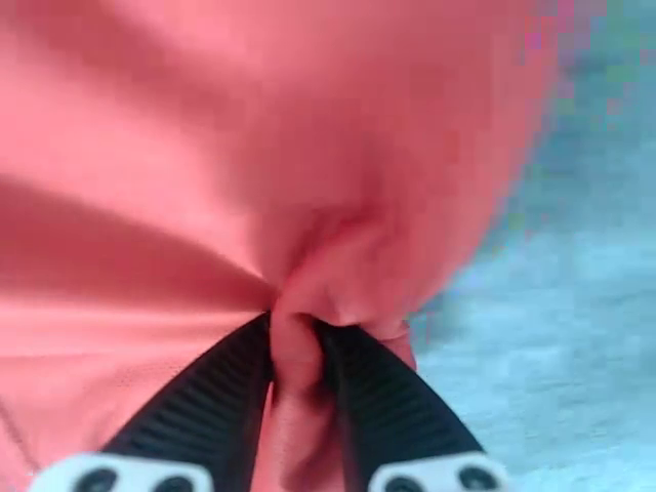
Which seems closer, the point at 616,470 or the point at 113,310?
the point at 113,310

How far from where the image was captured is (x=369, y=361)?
0.106m

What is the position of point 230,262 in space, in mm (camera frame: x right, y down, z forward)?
(-26, 4, 113)

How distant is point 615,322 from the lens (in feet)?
0.424

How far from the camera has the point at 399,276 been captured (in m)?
0.109

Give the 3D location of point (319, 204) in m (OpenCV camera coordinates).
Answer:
(-0.004, -0.009, 0.101)

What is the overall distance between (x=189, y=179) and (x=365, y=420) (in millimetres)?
60

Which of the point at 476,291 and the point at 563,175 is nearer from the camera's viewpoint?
the point at 563,175

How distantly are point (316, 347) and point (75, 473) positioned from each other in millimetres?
58

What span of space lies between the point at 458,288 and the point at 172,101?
0.077 m

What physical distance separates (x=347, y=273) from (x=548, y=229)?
4.6 centimetres

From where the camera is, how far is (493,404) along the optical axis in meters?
0.166

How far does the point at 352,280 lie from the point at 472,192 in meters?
0.035

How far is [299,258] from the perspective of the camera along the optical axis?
11.1 centimetres

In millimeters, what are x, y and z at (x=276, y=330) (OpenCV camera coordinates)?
(-16, 21, 115)

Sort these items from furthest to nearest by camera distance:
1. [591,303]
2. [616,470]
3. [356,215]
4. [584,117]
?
[616,470]
[591,303]
[356,215]
[584,117]

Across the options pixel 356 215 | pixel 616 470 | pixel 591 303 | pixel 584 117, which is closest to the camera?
pixel 584 117

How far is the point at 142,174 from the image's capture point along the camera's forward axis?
0.310ft

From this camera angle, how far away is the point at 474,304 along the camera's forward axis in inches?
4.80

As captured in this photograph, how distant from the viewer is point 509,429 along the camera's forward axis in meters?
0.182

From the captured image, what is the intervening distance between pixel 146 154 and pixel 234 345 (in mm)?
47

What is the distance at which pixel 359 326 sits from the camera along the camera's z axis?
0.118m

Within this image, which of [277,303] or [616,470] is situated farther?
[616,470]
